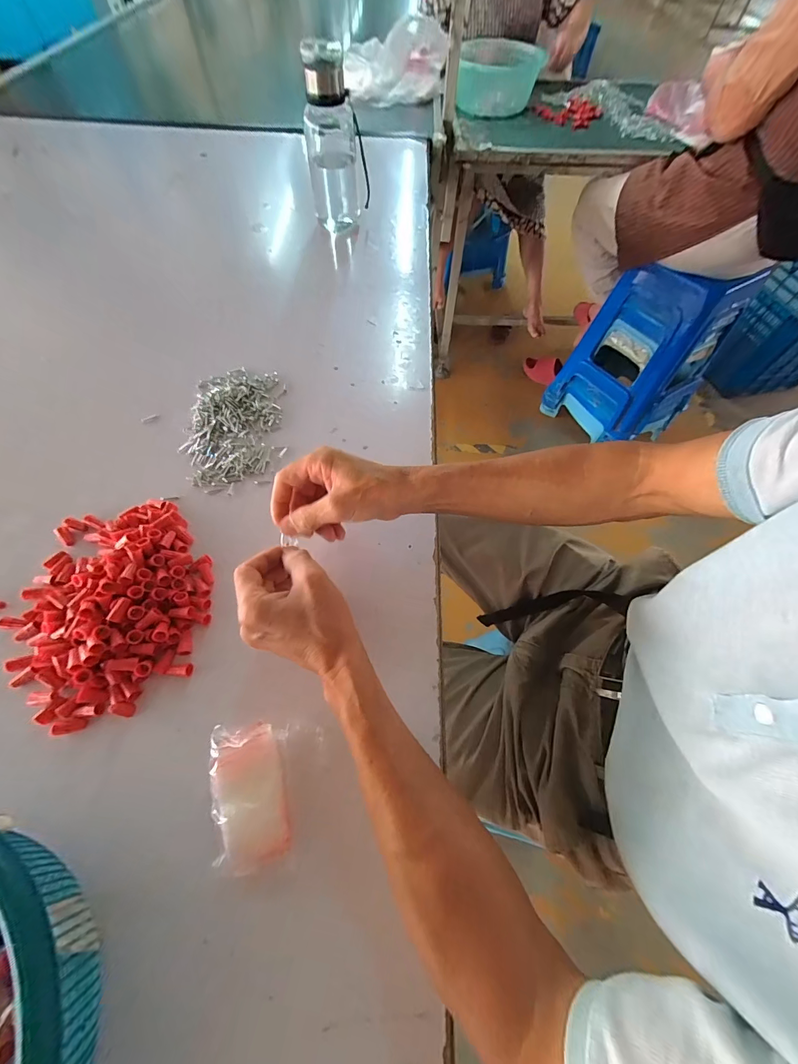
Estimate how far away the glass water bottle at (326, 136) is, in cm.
64.2
